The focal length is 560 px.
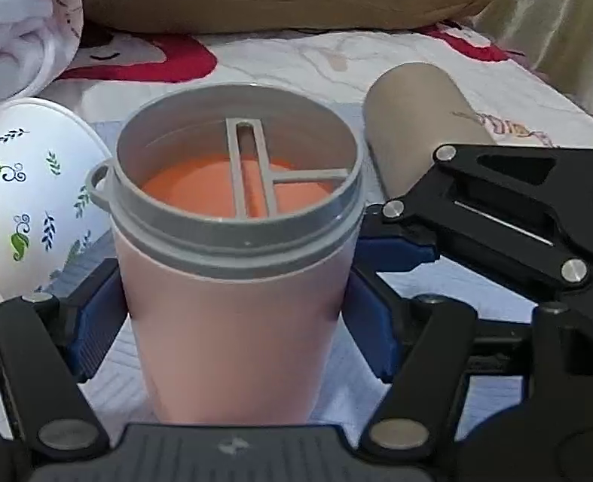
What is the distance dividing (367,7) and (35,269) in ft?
1.805

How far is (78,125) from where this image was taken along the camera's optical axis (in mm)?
216

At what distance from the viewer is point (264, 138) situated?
13.7 cm

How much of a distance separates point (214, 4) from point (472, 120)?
0.922 ft

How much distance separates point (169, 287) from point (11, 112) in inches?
5.90

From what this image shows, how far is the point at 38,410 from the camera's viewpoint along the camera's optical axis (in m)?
0.066

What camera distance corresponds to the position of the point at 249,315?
0.114 meters

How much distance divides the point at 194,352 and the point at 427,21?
0.702 meters

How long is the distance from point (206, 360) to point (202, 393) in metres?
0.013

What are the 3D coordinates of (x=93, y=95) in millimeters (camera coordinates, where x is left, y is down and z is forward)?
(145, -102, 374)

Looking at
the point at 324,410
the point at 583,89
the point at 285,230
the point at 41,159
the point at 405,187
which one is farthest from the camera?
the point at 583,89

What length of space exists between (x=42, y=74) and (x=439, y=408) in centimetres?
32.4

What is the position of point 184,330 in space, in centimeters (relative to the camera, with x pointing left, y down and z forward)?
(2.4, 2.0, 11.9)

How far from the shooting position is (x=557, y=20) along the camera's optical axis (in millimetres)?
1047

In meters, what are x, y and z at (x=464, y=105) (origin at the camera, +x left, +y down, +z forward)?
(-0.111, -0.084, 0.347)

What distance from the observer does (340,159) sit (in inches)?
5.11

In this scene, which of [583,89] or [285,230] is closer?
[285,230]

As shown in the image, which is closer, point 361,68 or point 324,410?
point 324,410

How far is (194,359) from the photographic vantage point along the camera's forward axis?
0.409 ft

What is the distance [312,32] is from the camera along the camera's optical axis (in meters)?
0.609

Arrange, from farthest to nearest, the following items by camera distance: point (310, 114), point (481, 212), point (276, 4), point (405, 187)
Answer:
point (276, 4) > point (405, 187) > point (481, 212) > point (310, 114)

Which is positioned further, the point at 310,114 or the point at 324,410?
the point at 324,410

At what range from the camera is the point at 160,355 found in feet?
0.425
